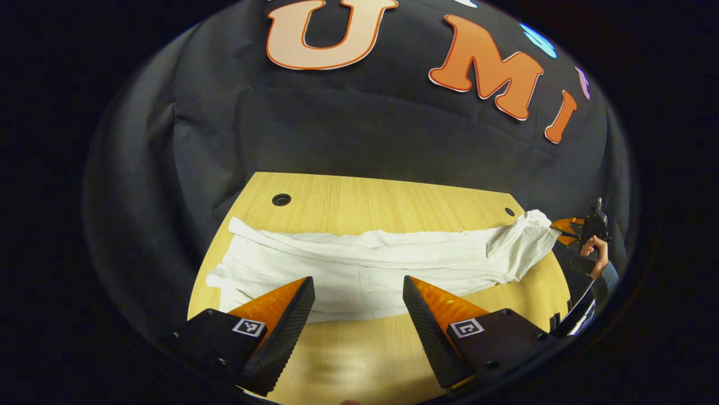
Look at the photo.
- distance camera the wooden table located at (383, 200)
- The wooden table located at (383, 200) sits about 54.8 cm away.
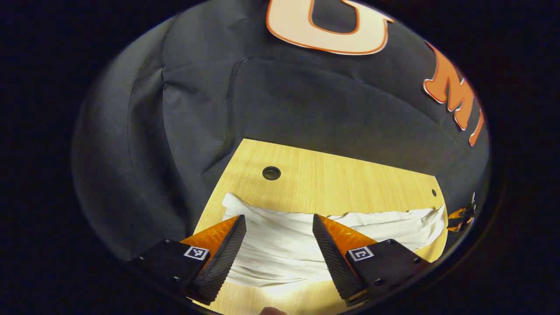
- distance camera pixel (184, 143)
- Pixel (184, 143) sits about 37.8 cm away.
